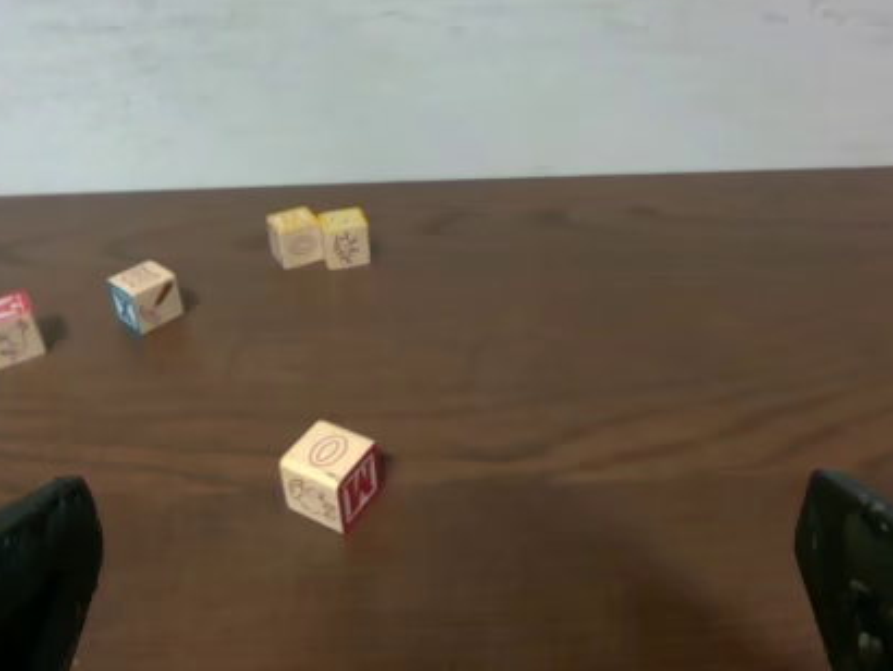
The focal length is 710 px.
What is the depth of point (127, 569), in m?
0.285
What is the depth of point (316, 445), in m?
0.299
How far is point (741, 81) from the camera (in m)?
0.553
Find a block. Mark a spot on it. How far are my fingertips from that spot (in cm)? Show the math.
Where the fingertips would meet: pixel (432, 535), depth ≈ 9.5 cm
Block: pixel (332, 465), depth ≈ 29.0 cm
Ahead = object depth - fingertip depth = 29.0 - 9.5 = 19.5 cm
Right of the fingertips ≈ -4.1 cm
Down from the fingertips ≈ 4.3 cm
Total distance = √(ahead² + right² + down²) = √(19.5² + (-4.1)² + 4.3²) = 20.4 cm
